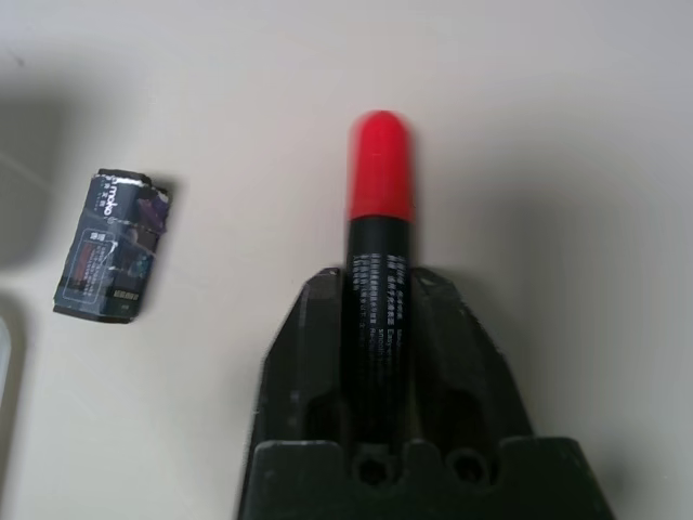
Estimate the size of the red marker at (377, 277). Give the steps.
Actual span ≈ 9.2 cm
Edges: (370, 442), (386, 112)
Apparent span = √((386 − 370)² + (442 − 112)²) = 330 px
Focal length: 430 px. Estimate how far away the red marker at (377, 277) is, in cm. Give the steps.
Depth = focal length × actual span / apparent span = 430 × 9.2 / 330 = 12.0 cm
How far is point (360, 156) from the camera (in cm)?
12.6
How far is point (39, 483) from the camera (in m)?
0.12
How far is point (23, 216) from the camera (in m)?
0.14
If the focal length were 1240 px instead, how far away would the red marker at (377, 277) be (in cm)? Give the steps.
Depth = focal length × actual span / apparent span = 1240 × 9.2 / 330 = 34.6 cm
